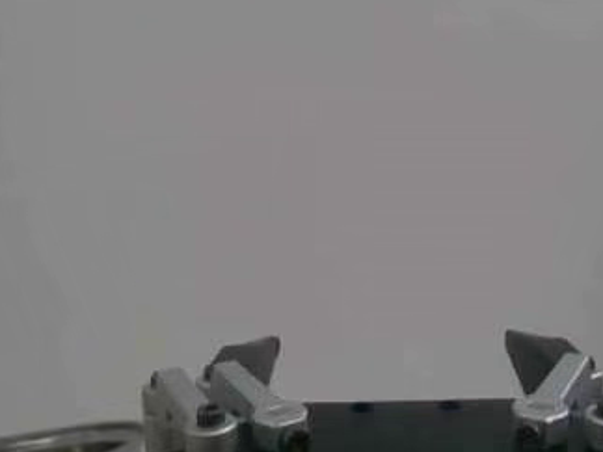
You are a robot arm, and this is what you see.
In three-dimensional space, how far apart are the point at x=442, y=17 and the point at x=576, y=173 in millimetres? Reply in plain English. About 223 mm.
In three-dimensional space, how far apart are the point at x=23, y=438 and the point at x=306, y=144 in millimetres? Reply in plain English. About 358 mm.
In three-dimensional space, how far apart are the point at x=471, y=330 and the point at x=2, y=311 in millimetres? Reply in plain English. About 463 mm.
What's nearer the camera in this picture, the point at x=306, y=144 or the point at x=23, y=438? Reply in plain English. The point at x=23, y=438, it seems.
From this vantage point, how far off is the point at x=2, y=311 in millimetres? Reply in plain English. Roughly 634 mm from the viewpoint.
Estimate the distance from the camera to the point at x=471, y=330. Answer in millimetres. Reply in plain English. Maybe 616 mm.
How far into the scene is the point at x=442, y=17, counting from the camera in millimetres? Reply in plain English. About 649 mm.
